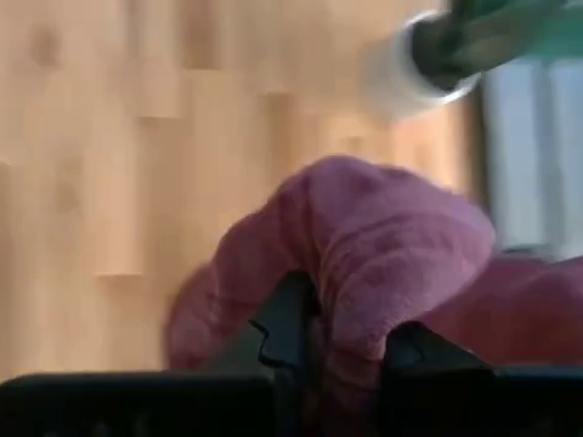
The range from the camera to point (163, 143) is 0.364 meters.
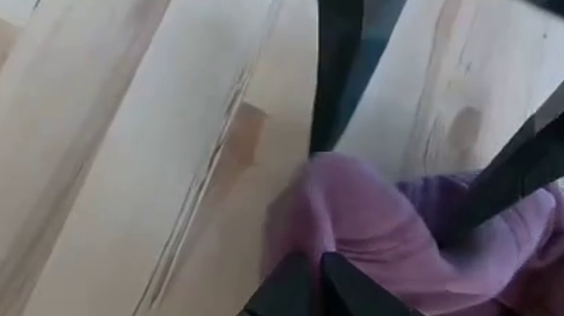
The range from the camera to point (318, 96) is 0.153 meters.
